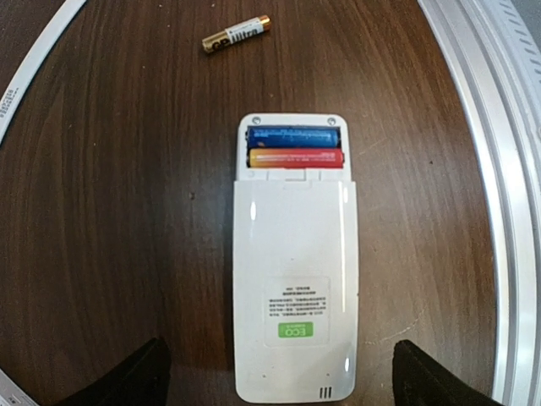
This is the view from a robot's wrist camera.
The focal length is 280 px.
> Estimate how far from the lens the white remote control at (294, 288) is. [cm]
11.7 cm.
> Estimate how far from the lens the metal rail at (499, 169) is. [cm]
14.2 cm.
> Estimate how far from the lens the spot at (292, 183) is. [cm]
12.4 cm.
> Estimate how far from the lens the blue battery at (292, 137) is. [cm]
12.8 cm.
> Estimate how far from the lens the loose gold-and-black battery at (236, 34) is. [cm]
14.5 cm.
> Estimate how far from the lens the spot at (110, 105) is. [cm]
14.7 cm.
